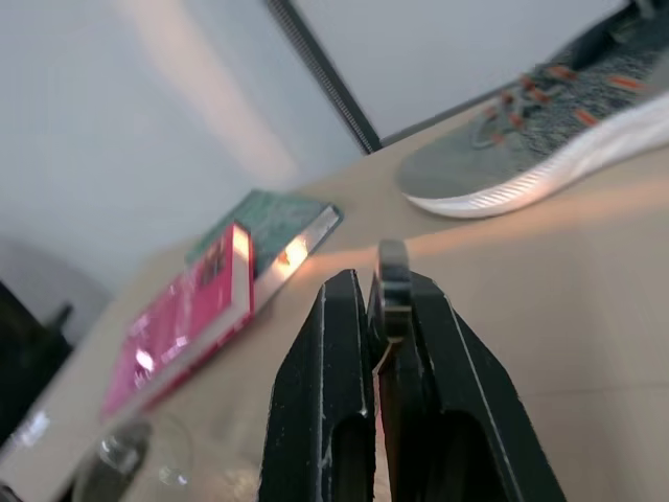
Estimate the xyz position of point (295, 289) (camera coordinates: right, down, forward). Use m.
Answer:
(-0.042, 0.042, 0.466)

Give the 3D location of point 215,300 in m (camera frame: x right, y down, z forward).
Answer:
(-0.120, 0.050, 0.421)

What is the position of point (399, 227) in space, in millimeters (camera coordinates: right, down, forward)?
(71, -26, 431)

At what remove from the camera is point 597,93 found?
0.959ft

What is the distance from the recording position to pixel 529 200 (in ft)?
1.113

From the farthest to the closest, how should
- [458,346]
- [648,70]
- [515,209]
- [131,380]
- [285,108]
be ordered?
[285,108] > [131,380] > [515,209] > [648,70] > [458,346]

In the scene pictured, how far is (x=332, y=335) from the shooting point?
0.068 meters

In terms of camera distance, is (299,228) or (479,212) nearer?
(479,212)

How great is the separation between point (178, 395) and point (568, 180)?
44.1cm

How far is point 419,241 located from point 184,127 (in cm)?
64.5

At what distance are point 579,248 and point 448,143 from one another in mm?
155

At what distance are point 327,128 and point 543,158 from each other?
53.1cm

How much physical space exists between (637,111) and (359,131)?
1.630 ft

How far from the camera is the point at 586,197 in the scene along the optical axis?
31.6cm

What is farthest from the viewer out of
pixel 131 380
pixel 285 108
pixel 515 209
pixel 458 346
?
pixel 285 108

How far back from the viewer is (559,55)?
12.86 inches

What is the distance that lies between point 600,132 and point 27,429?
840mm

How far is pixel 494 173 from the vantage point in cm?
34.1

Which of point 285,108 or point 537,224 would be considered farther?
point 285,108

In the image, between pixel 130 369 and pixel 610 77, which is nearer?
pixel 610 77

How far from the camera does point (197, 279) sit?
0.492m

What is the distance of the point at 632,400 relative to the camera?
0.691 feet

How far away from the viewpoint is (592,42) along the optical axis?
30.8 cm
